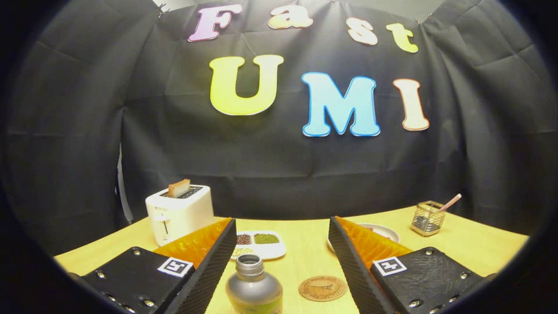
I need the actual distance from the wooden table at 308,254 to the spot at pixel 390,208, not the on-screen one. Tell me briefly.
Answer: My estimate is 50.6 cm.
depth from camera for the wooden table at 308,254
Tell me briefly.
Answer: Around 38.3 cm.
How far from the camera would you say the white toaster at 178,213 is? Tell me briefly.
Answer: Depth: 35.1 cm.
